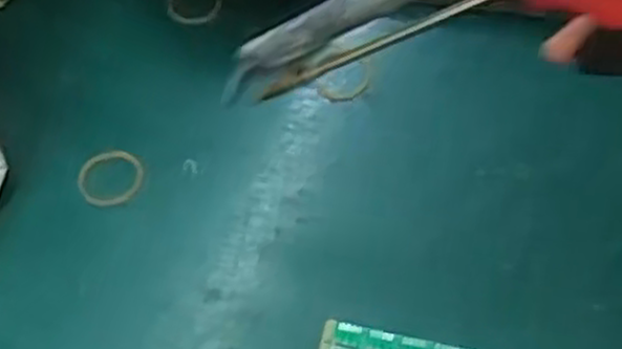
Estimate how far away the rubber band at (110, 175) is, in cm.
39.7
